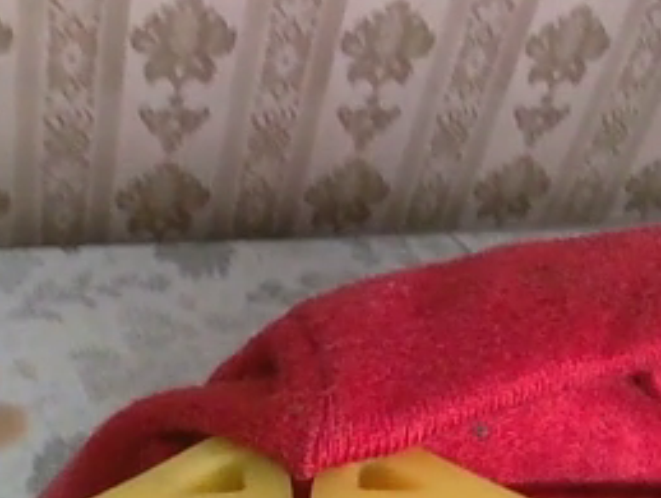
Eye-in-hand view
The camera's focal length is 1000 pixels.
camera depth of the surface at [475, 6]: 26.3 inches.
point-to-point distance the surface at [72, 363]–the surface at [475, 6]: 13.9 inches.
depth reading for the surface at [207, 19]: 24.4 inches.
the surface at [419, 157] distance from lens: 29.8 inches.
the surface at [72, 363] z distance from camera: 24.8 inches.
